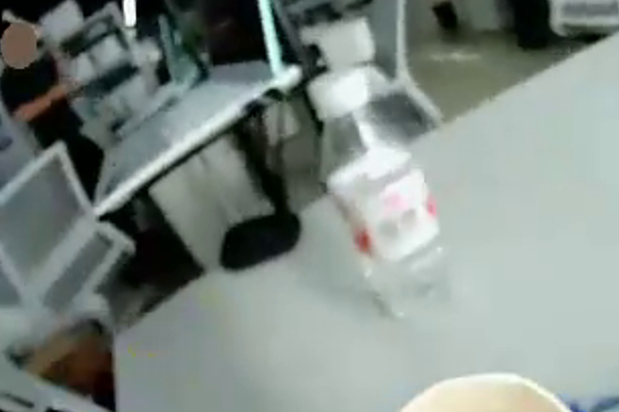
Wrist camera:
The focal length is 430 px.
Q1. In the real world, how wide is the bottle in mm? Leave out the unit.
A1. 53

